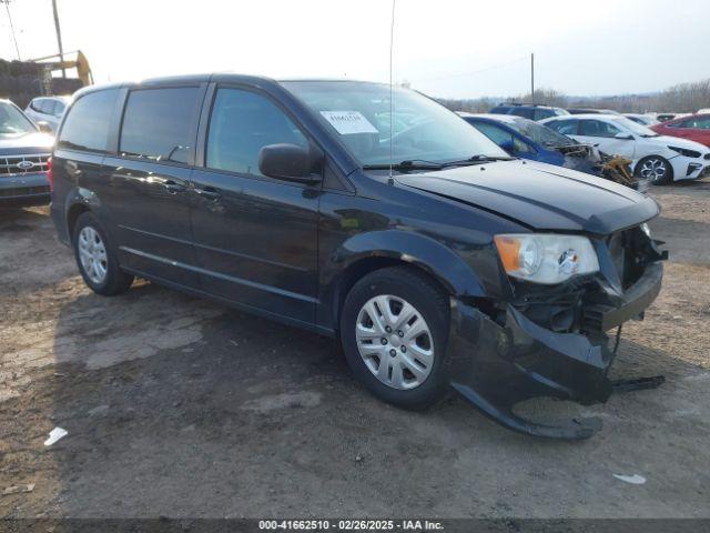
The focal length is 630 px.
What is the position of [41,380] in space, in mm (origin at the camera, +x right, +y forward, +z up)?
(-1970, 3930, -715)

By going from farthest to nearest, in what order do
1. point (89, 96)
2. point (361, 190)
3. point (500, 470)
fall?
1. point (89, 96)
2. point (361, 190)
3. point (500, 470)

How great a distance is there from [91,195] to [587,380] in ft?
13.9

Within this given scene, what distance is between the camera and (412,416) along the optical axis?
10.9 ft

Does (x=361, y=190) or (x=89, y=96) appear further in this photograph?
(x=89, y=96)

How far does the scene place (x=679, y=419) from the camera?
3.30 meters

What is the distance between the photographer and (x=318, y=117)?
369cm

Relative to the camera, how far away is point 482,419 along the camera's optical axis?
10.9 ft

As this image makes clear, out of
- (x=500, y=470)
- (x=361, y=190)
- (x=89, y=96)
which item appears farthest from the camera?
(x=89, y=96)

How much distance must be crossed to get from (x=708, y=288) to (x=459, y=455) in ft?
12.1

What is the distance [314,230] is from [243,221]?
0.59 meters

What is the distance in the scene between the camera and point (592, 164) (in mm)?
8781

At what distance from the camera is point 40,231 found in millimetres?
8578

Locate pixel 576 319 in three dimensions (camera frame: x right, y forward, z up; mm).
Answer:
(1066, 3010, -254)

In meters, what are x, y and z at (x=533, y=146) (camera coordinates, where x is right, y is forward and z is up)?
(2.48, 8.70, 1.68)

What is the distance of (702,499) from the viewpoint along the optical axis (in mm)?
2664

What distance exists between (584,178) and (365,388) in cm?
186

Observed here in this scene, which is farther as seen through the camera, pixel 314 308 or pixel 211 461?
pixel 314 308

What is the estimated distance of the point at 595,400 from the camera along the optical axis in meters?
2.98

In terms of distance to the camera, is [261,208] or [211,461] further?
[261,208]

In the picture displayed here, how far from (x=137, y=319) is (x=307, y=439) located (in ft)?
8.00

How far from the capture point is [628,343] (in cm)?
427

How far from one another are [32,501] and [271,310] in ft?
5.62
